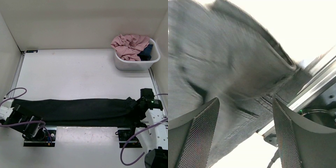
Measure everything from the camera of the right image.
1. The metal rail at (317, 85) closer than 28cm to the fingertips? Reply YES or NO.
YES
